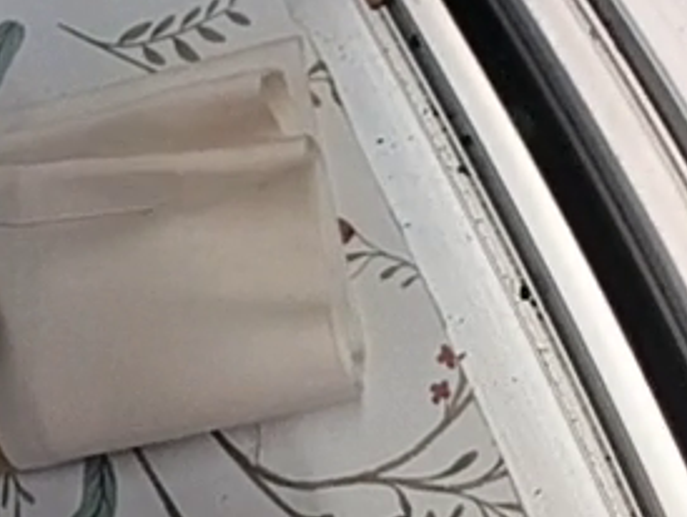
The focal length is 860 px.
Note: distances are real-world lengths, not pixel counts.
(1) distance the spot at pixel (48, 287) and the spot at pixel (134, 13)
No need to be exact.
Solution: About 3 inches.
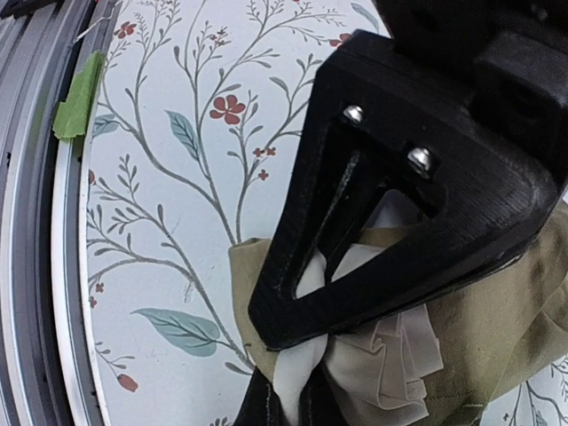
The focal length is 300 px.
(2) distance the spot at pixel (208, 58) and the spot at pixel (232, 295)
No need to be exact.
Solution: About 4 inches.
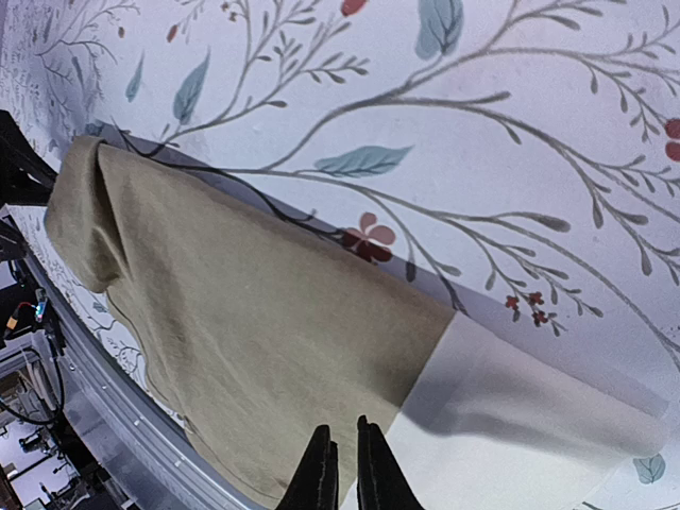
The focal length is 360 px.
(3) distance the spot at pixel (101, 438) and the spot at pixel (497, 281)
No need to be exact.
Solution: About 25 inches.
